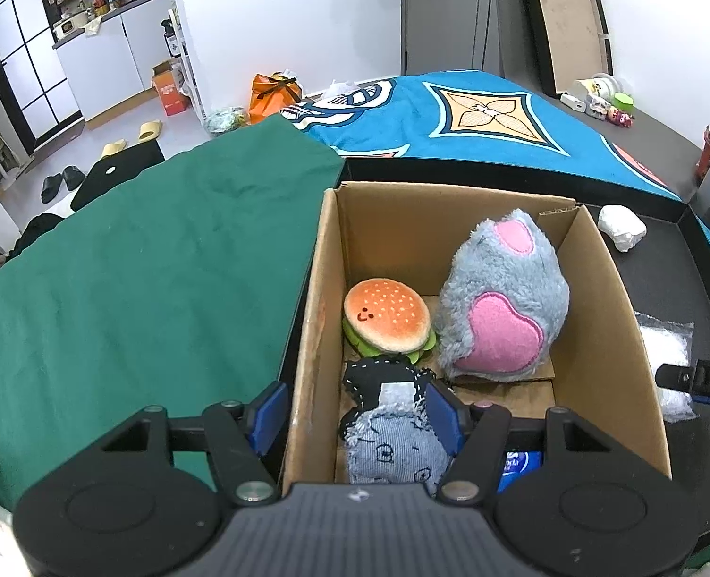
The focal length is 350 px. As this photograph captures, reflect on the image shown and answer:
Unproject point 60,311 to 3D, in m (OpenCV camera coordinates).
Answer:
(-0.317, 0.020, 0.280)

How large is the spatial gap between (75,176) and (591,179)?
1937mm

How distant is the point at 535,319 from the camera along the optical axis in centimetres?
15.1

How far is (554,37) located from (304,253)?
2.324 ft

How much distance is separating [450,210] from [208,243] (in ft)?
0.76

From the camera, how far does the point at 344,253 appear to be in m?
0.21

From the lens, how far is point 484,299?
16.1cm

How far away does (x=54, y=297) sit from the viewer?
291 millimetres

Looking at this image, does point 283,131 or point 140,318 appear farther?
point 283,131

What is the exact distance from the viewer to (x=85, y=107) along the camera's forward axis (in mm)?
1596

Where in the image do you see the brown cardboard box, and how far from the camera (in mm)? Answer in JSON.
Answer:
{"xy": [617, 319], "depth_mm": 136}

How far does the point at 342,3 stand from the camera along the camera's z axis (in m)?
1.07

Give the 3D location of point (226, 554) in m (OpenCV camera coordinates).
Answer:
(-0.020, 0.041, 0.040)

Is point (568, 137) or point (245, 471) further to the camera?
point (568, 137)

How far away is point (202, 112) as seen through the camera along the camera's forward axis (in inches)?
51.24

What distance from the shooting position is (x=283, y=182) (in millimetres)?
359

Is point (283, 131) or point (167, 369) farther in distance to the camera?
point (283, 131)

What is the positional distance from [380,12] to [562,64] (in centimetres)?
100.3
